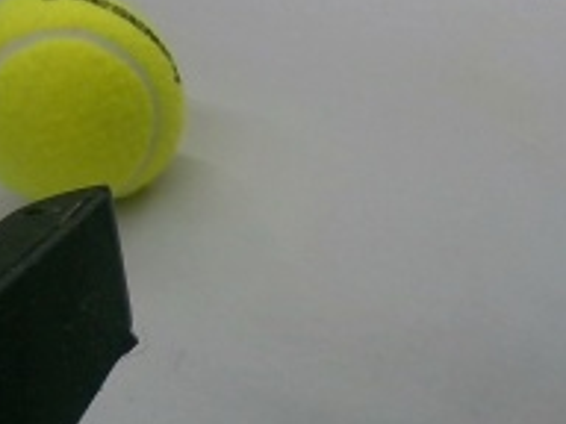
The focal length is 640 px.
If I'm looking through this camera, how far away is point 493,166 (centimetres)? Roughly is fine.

The range from the camera to point 493,166 is 22 centimetres.

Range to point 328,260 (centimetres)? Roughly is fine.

From the lens, point 328,260 is about 19 centimetres away.

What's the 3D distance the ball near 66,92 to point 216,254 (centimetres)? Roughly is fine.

The real-world distance between the ball near 66,92 and point 216,254 is approximately 6 centimetres.

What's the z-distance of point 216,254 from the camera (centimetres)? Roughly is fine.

Point 216,254 appears at a camera distance of 20 centimetres.

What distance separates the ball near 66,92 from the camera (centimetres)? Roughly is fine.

Looking through the camera, the ball near 66,92 is about 18 centimetres away.

